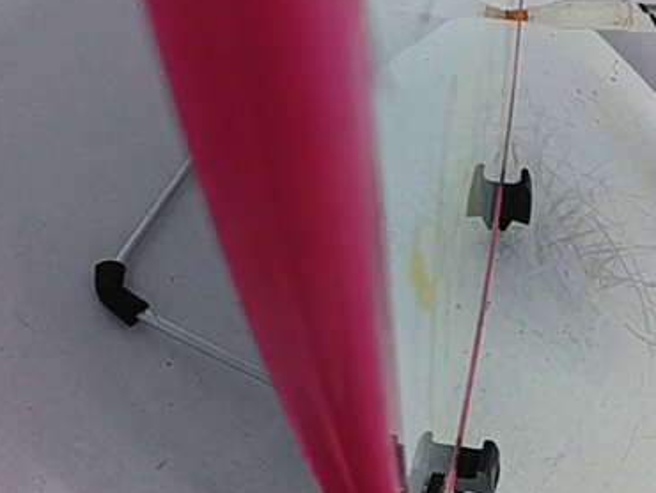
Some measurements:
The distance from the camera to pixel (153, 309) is 22.4 centimeters.
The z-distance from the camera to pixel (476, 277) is 30.3 centimeters.
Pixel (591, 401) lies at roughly 29.4 centimeters from the camera.
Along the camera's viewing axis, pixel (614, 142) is 45.5 centimeters out.
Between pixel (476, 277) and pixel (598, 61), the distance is 35.6 centimeters.
